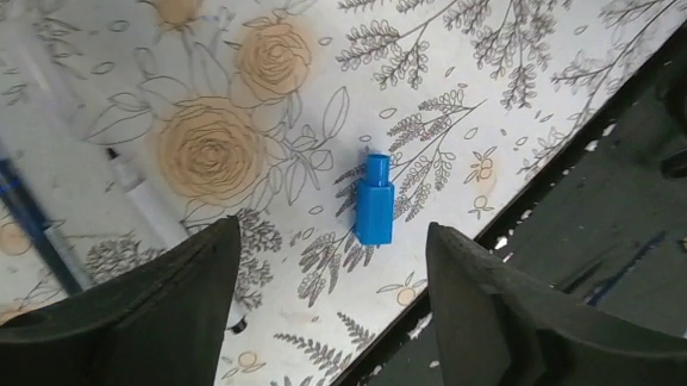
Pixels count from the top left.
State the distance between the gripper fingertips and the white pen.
7.6 cm
